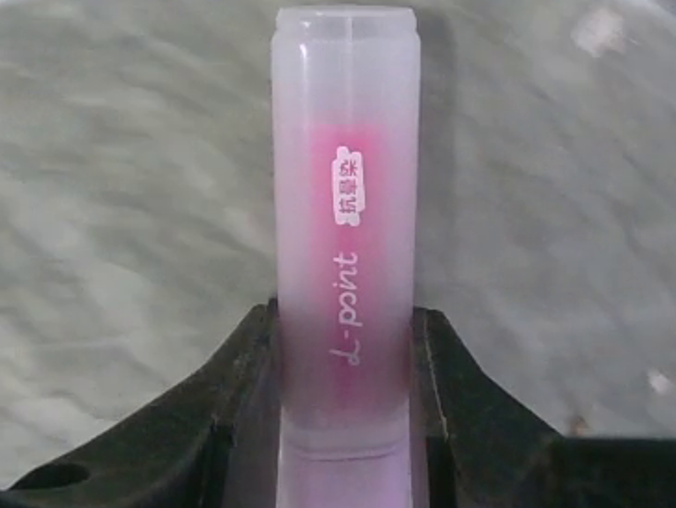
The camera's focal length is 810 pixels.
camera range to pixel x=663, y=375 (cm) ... 16.9
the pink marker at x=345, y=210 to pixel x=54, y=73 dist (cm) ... 5.3
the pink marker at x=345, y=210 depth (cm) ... 13.0
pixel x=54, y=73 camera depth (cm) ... 13.3
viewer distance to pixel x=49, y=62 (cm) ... 13.2
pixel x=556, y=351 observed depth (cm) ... 16.3
